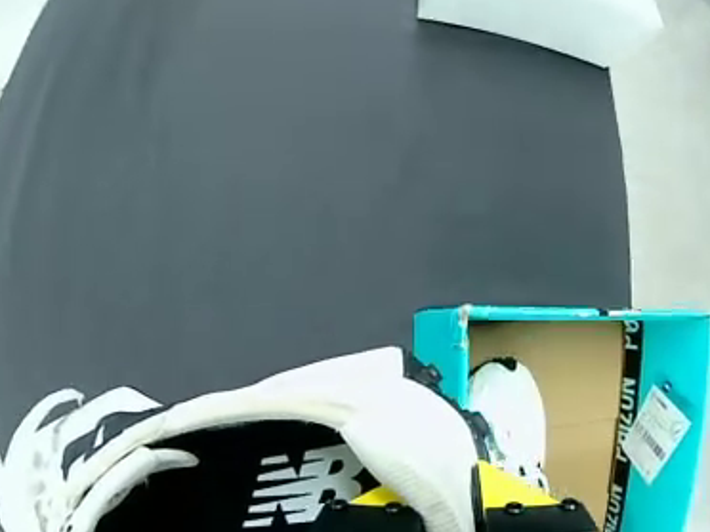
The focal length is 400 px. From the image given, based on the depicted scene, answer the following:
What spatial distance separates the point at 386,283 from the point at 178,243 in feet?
0.768

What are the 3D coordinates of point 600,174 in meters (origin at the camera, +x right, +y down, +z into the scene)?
(0.323, -0.136, 0.462)

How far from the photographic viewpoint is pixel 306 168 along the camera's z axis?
43.1 cm

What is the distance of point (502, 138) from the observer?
0.455 metres

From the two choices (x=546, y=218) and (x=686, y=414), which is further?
(x=546, y=218)

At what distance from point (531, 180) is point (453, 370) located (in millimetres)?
291

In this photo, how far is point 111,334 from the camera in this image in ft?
1.289

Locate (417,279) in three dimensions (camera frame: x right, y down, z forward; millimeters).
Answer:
(66, 14, 425)

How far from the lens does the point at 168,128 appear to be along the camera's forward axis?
0.425 m

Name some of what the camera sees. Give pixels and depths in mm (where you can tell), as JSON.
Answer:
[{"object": "shoe", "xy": [235, 506]}, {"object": "open shoebox", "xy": [657, 420], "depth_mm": 338}]

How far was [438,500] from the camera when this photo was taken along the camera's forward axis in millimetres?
81

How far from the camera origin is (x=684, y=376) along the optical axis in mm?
311

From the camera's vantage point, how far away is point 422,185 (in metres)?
0.439

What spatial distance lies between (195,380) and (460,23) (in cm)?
54.4

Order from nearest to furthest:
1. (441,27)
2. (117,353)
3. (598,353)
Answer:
1. (117,353)
2. (598,353)
3. (441,27)

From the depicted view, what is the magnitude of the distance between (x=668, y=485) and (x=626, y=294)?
26.2 centimetres

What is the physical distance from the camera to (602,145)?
0.469 metres

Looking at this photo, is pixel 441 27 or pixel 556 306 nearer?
pixel 556 306
